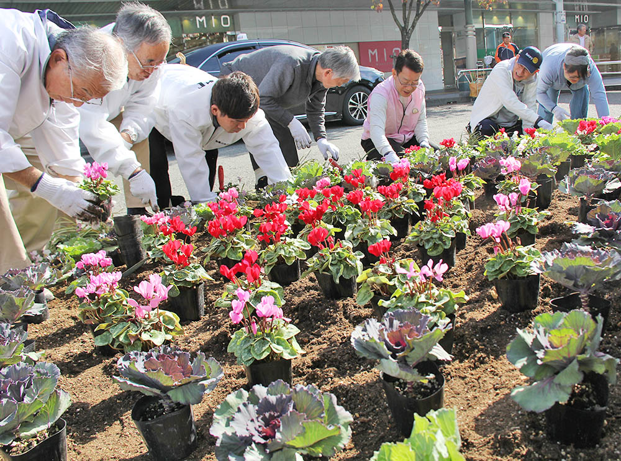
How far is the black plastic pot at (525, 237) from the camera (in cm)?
269.9
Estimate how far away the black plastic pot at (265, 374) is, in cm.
183.3
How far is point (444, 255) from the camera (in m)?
2.742
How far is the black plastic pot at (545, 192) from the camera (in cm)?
340.6
